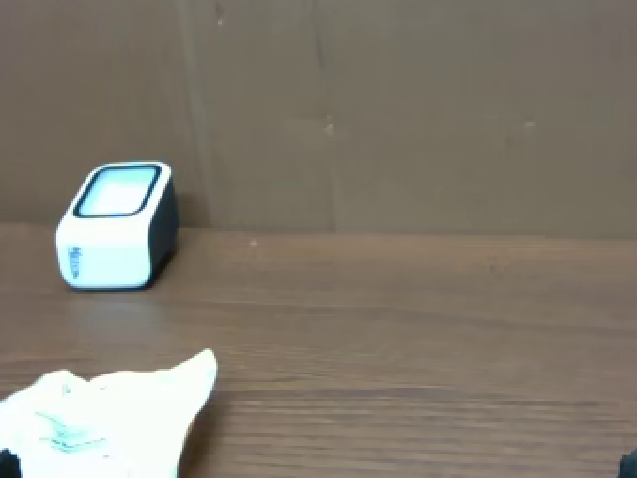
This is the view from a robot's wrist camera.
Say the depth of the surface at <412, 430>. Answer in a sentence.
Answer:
I'd estimate 36.6 cm.
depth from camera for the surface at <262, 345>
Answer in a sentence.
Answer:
It's 46.3 cm away.
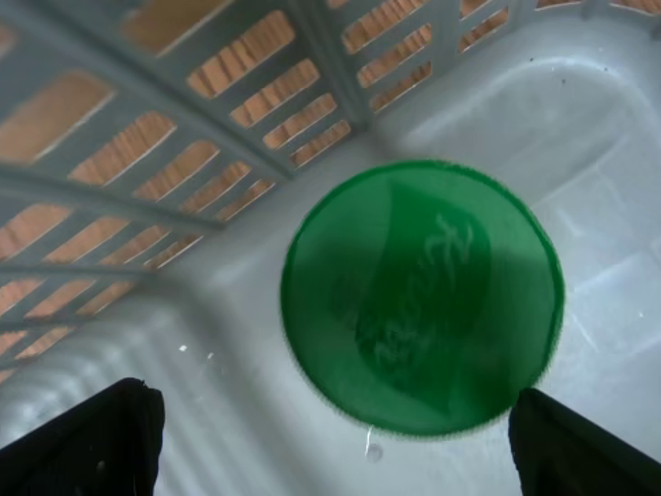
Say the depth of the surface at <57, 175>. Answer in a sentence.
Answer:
I'd estimate 10.3 cm.
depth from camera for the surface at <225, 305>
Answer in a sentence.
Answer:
It's 20.2 cm away.
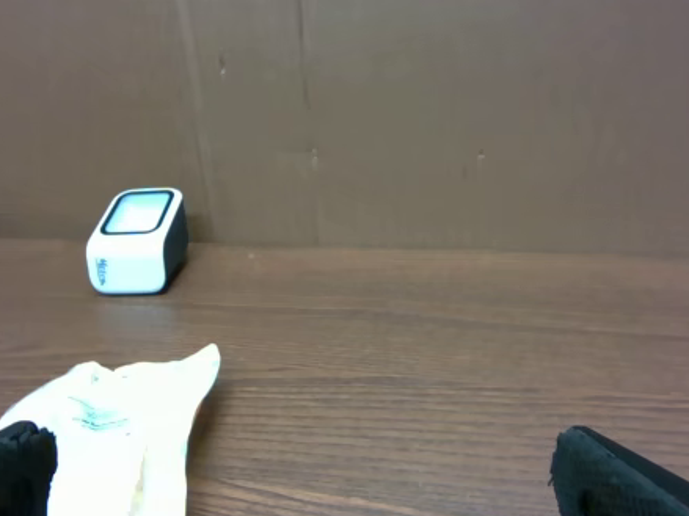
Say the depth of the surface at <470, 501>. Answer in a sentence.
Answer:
I'd estimate 29.9 cm.
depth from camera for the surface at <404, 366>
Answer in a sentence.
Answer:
It's 41.9 cm away.
